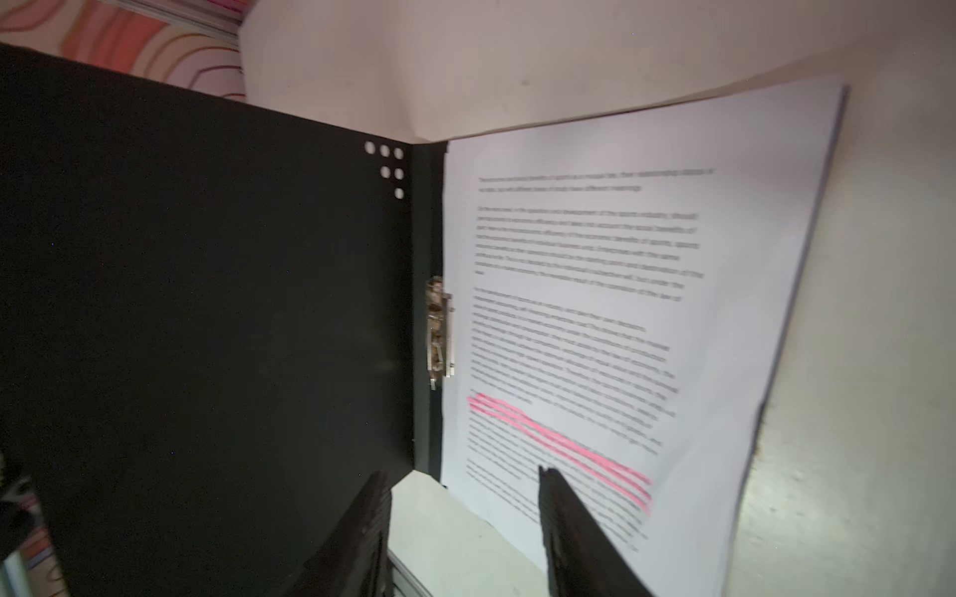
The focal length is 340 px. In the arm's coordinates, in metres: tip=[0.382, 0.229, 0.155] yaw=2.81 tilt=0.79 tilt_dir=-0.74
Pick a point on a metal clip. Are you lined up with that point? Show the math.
Metal clip: at (439, 332)
Spot straight below the gripper: (621, 353)
Error right in the picture ≈ -0.157 m
Error up in the picture ≈ -0.017 m, ignoring height (the point only appears above the landing spot because of the viewpoint)
Picture right, in the arm's axes = (cos(yaw), sin(yaw)) = (cos(2.81), sin(2.81)) = (-0.946, 0.326)
Picture up, in the arm's axes = (-sin(yaw), cos(yaw)) = (-0.326, -0.946)
Move = error right * picture right + error up * picture up = -0.157 * (-0.946, 0.326) + (-0.017) * (-0.326, -0.946) = (0.154, -0.035) m
Target = tip + move = (0.382, 0.229) + (0.154, -0.035) = (0.536, 0.194) m
Length of the move = sqrt(0.154^2 + (-0.035)^2) = 0.158 m
Lined up (within 0.02 m)? 0.158 >= 0.02, so no
